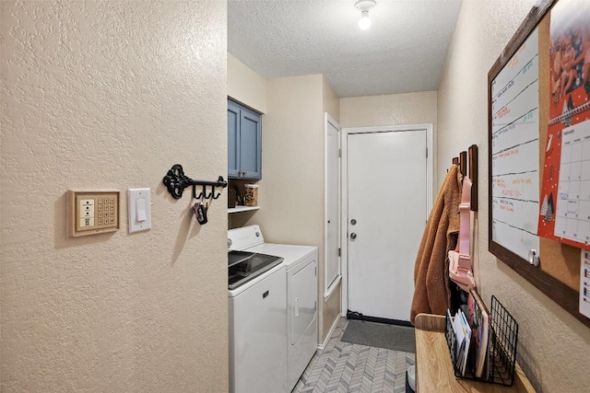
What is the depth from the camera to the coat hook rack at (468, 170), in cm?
142.7
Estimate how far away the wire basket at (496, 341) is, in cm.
99.4
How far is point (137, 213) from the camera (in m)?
0.941
